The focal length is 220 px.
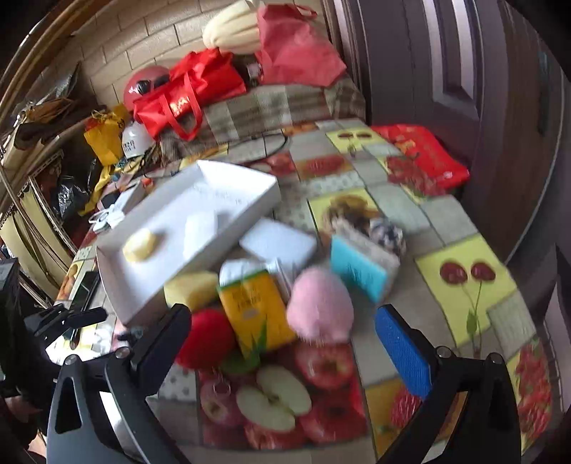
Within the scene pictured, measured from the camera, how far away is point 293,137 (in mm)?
526

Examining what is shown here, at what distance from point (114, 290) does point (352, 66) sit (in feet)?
3.026

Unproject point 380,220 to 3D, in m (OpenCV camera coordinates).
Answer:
(0.114, -0.025, 0.241)

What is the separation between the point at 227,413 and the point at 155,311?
0.477 ft

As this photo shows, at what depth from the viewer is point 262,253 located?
26.4 centimetres

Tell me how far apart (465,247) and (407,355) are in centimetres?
23.5

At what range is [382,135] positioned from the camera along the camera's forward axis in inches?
24.42

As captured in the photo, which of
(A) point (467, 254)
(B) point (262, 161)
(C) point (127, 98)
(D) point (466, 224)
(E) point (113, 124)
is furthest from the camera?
(E) point (113, 124)

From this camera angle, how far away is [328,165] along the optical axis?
398mm

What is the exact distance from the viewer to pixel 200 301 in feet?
0.690

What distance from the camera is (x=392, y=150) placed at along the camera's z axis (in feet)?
1.307

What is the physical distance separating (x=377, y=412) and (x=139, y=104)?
0.964m

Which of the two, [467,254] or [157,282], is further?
[157,282]

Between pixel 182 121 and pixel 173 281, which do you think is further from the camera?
pixel 182 121

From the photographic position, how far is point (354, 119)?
1.786ft

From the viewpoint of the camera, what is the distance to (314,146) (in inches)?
18.31

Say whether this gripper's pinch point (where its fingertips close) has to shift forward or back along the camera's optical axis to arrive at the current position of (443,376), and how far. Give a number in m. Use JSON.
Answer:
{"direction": "back", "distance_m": 0.079}

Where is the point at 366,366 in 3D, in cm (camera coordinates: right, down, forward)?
(7.5, 11.2, 16.5)

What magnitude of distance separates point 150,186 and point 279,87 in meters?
0.500

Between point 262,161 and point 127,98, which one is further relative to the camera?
point 127,98

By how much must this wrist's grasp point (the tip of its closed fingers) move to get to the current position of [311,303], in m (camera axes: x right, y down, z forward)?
(0.021, 0.014, 0.044)

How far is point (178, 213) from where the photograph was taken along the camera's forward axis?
15.20 inches

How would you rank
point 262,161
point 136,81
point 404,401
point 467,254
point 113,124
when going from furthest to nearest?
point 113,124 > point 136,81 > point 262,161 > point 467,254 > point 404,401

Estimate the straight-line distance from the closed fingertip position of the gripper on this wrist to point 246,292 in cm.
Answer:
7.0

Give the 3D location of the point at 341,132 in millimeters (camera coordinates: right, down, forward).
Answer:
(146, -276, 493)

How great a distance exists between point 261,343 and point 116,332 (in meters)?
0.233

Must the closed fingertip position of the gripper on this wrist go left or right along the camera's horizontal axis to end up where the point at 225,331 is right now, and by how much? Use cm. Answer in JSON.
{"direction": "left", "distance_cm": 5.1}
